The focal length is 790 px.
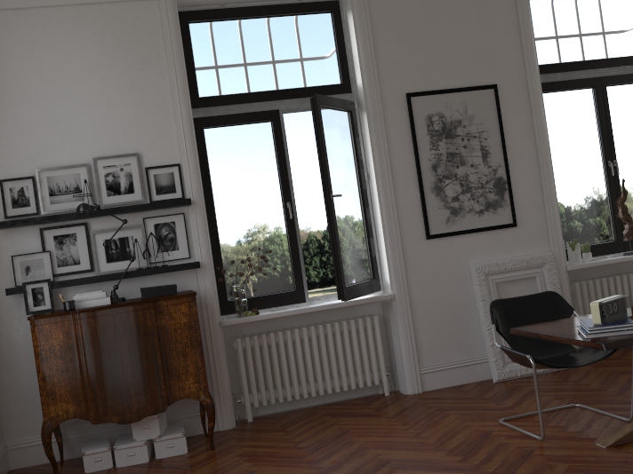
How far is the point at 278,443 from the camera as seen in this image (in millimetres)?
5892

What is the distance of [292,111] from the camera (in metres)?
7.15

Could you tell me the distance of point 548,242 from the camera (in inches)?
289

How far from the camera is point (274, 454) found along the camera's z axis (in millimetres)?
5610

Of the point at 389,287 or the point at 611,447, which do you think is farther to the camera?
the point at 389,287

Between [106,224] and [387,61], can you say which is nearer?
[106,224]

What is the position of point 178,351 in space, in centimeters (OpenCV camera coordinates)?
(-104, 86, 590)

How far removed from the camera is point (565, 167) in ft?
25.4

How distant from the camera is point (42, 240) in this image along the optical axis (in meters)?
6.28

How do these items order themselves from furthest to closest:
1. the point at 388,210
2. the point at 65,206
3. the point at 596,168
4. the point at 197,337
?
the point at 596,168 > the point at 388,210 > the point at 65,206 > the point at 197,337

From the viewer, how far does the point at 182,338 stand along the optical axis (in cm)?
591

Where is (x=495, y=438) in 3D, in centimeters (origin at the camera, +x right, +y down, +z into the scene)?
(119, 134, 526)

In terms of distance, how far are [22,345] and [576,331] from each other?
4212 mm

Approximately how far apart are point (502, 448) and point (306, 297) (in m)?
2.55

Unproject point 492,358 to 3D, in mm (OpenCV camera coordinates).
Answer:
(1558, 1073, 6986)

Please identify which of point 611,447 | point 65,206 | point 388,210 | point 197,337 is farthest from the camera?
point 388,210

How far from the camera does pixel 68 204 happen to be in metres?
6.33

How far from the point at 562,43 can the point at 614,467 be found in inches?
185

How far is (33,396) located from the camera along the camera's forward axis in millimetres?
6250

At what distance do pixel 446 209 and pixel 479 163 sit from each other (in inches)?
21.0

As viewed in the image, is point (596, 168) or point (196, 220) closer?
point (196, 220)

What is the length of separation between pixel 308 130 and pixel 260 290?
382cm

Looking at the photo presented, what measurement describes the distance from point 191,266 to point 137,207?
2.12 ft
